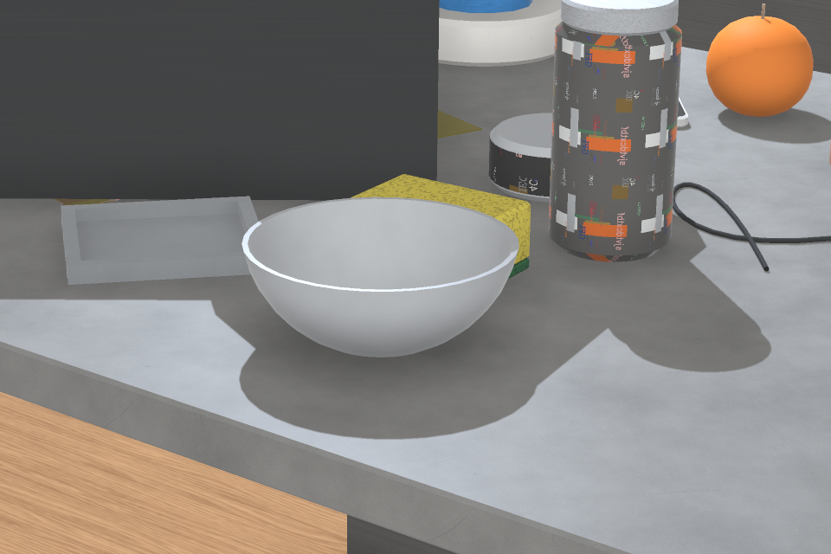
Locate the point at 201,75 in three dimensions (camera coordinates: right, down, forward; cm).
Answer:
(-13.0, -12.2, 131.8)

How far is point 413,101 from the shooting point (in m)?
1.325

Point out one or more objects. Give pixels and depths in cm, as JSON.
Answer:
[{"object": "bowl", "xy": [380, 260], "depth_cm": 119.0}, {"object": "jar", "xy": [615, 127], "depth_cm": 121.7}]

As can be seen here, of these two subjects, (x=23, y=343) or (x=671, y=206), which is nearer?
(x=23, y=343)

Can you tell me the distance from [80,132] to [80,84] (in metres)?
0.031

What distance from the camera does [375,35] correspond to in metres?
1.310

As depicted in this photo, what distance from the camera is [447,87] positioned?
1.589 m

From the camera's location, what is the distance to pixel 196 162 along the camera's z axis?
4.387ft

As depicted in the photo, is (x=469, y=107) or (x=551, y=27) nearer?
(x=469, y=107)

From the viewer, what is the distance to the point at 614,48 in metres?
1.201

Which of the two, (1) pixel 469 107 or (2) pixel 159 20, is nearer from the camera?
(2) pixel 159 20

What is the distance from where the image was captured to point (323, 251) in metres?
1.183

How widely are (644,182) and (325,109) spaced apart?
21.3 centimetres

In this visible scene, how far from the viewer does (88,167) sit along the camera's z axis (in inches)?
52.66

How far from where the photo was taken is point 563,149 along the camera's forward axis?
1239 mm

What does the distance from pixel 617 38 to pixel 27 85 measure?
0.366m

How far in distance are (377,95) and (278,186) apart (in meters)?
0.085

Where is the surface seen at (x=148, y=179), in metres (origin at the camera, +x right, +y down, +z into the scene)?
(-0.164, -0.060, 1.341)
